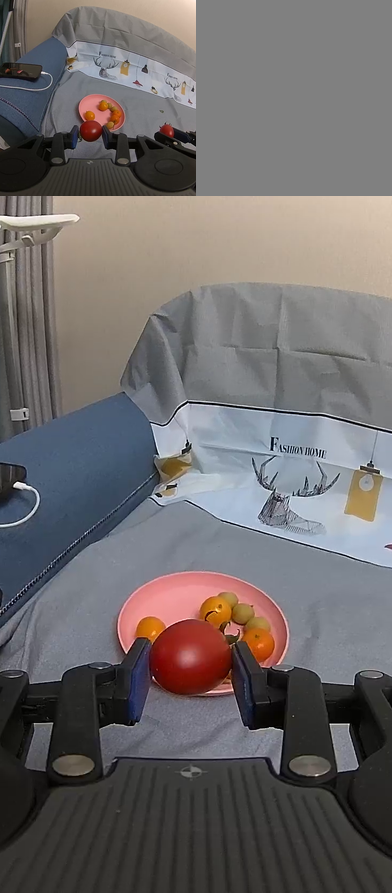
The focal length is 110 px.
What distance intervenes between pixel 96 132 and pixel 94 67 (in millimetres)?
653

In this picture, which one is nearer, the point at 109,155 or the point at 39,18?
the point at 109,155

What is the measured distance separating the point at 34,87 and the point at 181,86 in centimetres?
109.3

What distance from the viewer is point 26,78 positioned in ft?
0.94

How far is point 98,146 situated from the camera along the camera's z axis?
1.189 feet

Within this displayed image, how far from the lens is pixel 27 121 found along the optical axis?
0.24m

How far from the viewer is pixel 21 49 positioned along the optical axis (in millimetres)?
759

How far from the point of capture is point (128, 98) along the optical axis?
0.61 metres

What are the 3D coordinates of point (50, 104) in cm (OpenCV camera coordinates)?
(-18.7, 2.5, 41.3)

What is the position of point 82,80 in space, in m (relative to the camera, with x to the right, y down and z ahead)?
(-0.083, -0.100, 0.617)

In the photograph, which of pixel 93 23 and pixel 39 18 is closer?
pixel 93 23

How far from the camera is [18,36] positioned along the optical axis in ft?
2.11

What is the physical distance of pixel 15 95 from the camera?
0.24 meters

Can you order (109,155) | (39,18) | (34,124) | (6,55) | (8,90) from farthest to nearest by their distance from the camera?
(39,18), (6,55), (109,155), (34,124), (8,90)

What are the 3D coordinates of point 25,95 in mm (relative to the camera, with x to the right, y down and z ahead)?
(-198, -8, 260)

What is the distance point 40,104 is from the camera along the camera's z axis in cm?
32.5

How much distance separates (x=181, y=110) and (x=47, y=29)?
4.166 feet

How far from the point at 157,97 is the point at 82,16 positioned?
0.74 meters

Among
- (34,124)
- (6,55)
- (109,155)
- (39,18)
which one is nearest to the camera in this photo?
(34,124)

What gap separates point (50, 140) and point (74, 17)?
0.78m

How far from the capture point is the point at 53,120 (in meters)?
0.36

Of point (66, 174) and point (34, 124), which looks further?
point (34, 124)

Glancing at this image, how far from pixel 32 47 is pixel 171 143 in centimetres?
120.1
